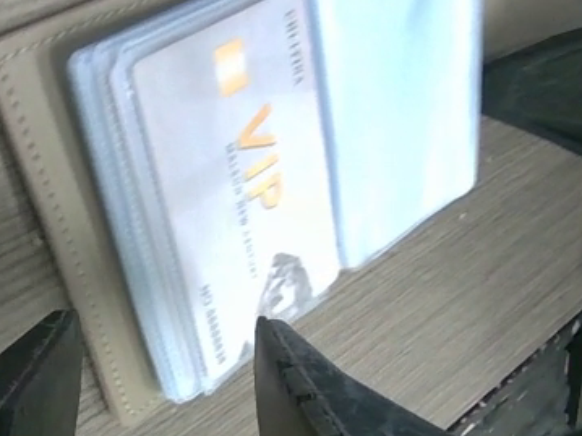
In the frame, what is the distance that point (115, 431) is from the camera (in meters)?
0.185

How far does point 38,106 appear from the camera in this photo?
0.142 metres

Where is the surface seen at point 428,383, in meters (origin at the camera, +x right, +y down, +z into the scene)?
(0.056, 0.069, 0.303)

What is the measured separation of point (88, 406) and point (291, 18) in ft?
0.360

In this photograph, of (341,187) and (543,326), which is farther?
(543,326)

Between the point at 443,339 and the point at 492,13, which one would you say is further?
the point at 443,339

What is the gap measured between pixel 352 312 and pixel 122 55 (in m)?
0.139

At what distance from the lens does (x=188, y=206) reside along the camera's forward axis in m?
0.161

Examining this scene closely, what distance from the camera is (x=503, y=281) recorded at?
0.324 metres

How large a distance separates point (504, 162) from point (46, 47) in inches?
7.95

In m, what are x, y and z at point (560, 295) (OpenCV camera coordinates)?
(0.132, 0.039, 0.373)

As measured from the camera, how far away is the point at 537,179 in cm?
31.7

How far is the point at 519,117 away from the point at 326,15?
0.301ft

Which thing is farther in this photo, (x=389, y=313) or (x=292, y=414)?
(x=389, y=313)

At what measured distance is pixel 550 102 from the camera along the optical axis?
9.33 inches

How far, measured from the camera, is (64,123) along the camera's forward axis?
0.485 ft

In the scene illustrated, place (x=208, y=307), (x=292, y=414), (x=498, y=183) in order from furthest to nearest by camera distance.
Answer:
(x=498, y=183), (x=208, y=307), (x=292, y=414)

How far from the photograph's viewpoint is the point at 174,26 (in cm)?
14.7

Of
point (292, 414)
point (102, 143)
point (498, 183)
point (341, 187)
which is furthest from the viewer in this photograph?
point (498, 183)

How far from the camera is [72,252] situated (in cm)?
15.8

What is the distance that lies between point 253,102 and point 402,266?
0.378 feet

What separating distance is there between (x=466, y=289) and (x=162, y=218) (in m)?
0.179

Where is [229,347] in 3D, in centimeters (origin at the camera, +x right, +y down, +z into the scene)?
(-1.7, 3.4, 18.4)
